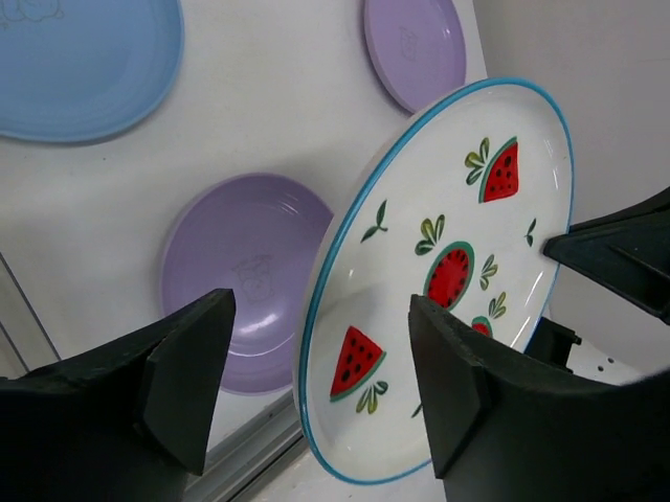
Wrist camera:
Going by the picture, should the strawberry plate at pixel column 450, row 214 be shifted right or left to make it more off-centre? right
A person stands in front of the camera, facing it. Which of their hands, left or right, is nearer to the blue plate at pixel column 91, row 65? right
